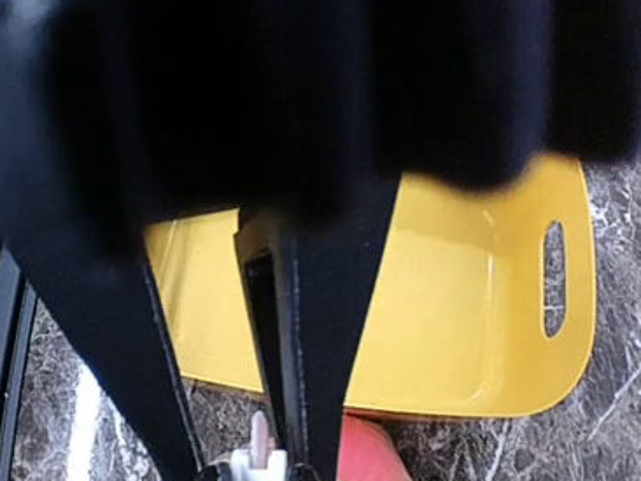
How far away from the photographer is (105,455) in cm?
38.6

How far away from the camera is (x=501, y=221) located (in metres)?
0.460

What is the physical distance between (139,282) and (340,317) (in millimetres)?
33

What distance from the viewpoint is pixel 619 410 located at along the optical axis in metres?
0.421

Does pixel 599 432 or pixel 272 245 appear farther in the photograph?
pixel 599 432

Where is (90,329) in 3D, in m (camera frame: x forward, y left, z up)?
(0.084, 0.034, -0.014)

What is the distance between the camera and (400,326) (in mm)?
436

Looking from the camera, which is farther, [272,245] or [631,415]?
[631,415]

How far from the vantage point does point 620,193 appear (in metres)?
0.502

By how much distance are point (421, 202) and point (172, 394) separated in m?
0.402

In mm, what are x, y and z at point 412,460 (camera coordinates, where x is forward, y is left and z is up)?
(401, -66, -155)

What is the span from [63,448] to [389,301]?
0.260 m

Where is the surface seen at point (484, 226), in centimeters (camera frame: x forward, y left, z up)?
(46.9, -13.1, 1.0)

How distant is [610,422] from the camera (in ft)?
1.368

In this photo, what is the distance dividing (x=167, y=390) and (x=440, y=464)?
0.355 m

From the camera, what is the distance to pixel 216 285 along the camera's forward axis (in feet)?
1.433

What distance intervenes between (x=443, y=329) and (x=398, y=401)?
0.064 m

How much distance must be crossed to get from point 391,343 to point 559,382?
0.138 meters

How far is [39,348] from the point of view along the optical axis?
0.412 m

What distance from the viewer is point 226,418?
1.327 ft

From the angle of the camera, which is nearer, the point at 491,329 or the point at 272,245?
the point at 272,245
